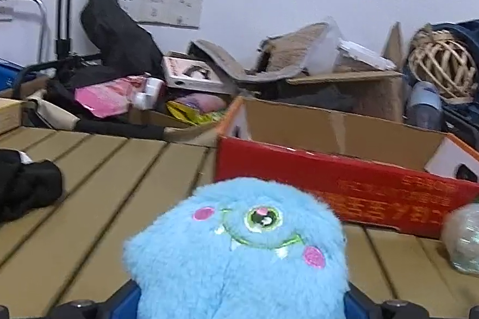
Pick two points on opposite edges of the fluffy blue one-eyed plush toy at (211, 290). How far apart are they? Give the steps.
Actual size ≈ 7.2 cm
Edge pixels: (138, 303), (347, 267)
Size in the image = √((347 − 138)² + (303 − 267)²) = 212 px
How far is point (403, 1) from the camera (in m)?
1.00
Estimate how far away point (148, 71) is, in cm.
91.9
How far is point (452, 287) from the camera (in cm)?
30.9
